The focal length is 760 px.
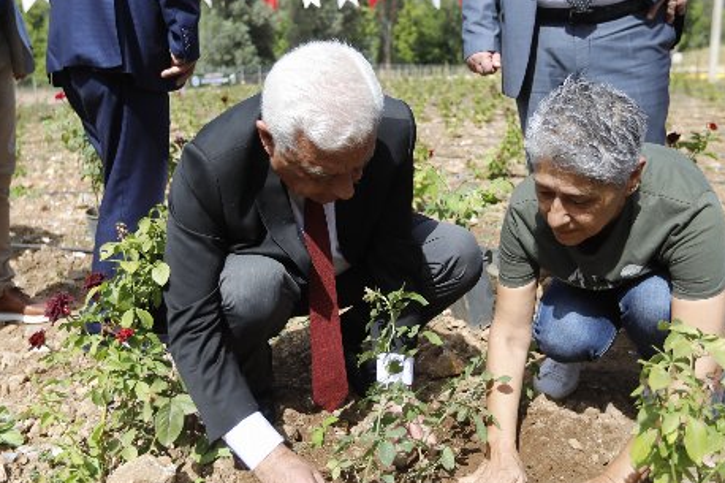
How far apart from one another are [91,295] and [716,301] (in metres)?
1.62

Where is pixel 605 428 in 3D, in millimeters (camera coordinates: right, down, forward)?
(722, 557, 2303)

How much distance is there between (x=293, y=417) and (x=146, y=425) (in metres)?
0.46

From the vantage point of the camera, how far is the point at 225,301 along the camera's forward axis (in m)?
2.06

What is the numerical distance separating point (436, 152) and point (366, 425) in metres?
4.44

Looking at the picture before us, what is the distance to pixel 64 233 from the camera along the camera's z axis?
4355mm

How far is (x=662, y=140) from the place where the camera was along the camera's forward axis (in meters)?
2.72

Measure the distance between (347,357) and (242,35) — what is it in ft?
88.6

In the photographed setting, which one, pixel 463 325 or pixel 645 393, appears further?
pixel 463 325

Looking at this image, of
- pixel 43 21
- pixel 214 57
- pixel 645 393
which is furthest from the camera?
pixel 43 21

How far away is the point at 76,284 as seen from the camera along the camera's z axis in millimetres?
3592

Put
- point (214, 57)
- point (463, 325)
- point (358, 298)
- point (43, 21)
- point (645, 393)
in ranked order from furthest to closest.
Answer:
point (43, 21) → point (214, 57) → point (463, 325) → point (358, 298) → point (645, 393)

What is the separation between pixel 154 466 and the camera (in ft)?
6.65

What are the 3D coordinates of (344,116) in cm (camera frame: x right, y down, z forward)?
(-4, -26, 158)

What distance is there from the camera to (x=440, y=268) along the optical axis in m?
2.31

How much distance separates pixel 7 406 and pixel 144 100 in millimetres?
1136

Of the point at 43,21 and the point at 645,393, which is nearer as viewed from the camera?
the point at 645,393

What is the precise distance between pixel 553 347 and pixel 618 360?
603 mm

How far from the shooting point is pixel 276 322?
219 cm

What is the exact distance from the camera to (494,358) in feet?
6.78

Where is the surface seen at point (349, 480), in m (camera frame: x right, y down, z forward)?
(-0.04, 0.65, 2.06)

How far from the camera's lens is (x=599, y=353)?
2243mm

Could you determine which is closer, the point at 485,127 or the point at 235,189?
the point at 235,189
